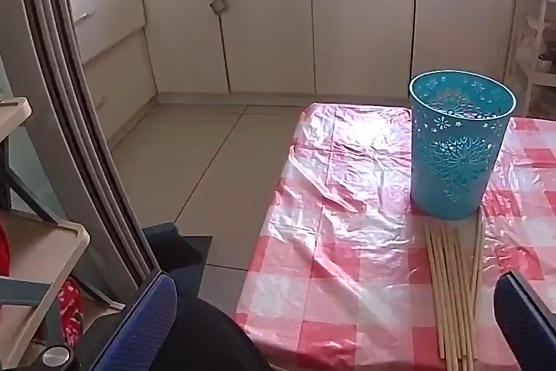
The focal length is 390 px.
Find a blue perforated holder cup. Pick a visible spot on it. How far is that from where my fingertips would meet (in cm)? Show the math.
Where the fingertips would meet: pixel (331, 266), depth ≈ 13.1 cm
Blue perforated holder cup: pixel (442, 136), depth ≈ 41.9 cm
Forward = object depth - fingertip depth = 41.9 - 13.1 = 28.8 cm
Right of the fingertips ≈ 12.2 cm
Down from the fingertips ≈ -6.5 cm
Distance = sqrt(forward^2 + right^2 + down^2) = sqrt(28.8^2 + 12.2^2 + (-6.5)^2) = 31.9 cm
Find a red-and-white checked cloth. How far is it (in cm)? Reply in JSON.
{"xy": [336, 302], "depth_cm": 39.2}
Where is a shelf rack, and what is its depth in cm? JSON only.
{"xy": [534, 69], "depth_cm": 110.7}
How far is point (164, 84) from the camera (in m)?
1.617
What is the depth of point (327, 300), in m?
0.393
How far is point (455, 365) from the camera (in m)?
0.319
